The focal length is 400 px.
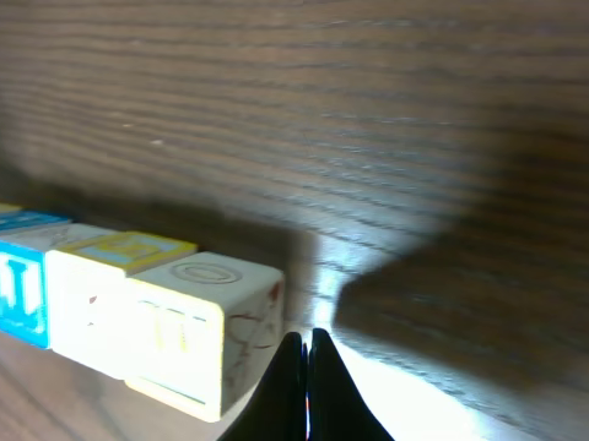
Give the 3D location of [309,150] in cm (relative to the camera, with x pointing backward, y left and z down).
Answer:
(-10.3, -0.4, -1.8)

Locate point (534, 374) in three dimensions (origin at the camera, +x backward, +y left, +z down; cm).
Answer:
(-8.7, -5.3, 3.4)

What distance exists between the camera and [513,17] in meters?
0.079

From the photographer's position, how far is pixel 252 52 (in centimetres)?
10.7

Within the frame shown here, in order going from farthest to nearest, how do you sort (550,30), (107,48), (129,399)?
(129,399)
(107,48)
(550,30)

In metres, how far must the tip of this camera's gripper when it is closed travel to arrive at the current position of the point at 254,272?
0.027

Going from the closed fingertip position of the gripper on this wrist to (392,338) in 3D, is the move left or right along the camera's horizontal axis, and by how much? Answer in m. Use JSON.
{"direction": "right", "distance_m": 0.024}

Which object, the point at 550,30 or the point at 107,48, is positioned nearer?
the point at 550,30

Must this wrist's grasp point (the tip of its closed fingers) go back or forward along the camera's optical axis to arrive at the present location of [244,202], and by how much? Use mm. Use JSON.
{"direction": "forward", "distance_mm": 20}

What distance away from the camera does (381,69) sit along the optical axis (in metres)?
0.092

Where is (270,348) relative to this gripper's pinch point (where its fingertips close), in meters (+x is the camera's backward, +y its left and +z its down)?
(-0.013, 0.007, 0.000)

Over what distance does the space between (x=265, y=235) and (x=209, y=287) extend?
0.024 meters

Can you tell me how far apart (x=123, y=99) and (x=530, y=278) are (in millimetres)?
127

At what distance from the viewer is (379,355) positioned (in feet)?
0.337

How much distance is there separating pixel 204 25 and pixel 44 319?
0.313ft

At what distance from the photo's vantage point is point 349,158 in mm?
99

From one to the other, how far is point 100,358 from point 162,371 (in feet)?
0.072

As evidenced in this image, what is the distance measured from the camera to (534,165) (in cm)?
8.1

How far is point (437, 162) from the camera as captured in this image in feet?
0.294

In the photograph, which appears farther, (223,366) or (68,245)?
(68,245)

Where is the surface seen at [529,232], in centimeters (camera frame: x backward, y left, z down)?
(-8.4, -5.0, 0.2)

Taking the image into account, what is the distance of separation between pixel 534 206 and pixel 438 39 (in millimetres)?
41

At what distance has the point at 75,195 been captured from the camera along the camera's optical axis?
0.147 metres

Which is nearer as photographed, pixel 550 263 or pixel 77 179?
pixel 550 263

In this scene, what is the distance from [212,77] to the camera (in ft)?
0.371

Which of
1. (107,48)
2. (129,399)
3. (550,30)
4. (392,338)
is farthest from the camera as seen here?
(129,399)
